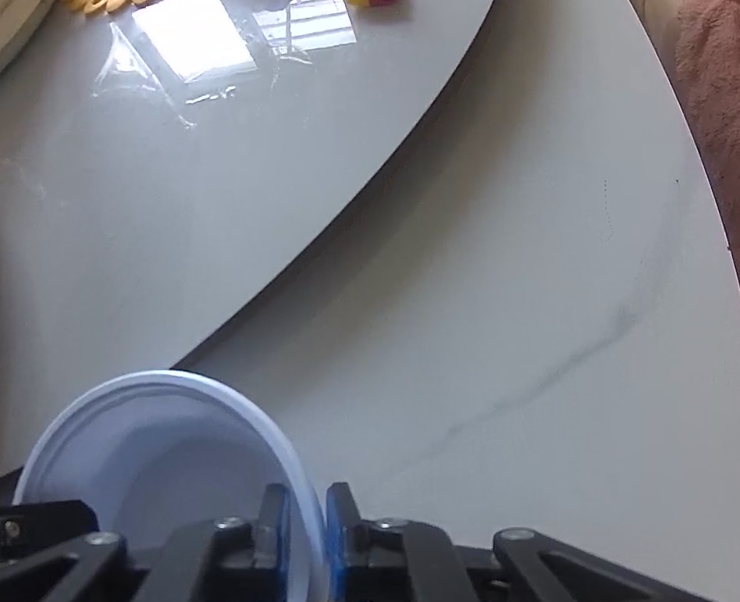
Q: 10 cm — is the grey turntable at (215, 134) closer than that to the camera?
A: no
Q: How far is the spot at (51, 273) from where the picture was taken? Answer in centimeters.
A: 23.3 cm
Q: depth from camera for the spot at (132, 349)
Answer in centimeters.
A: 20.9 cm
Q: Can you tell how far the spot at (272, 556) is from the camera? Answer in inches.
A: 3.6 in
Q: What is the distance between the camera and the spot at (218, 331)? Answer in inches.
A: 8.1 in
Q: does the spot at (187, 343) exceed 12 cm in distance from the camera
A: yes
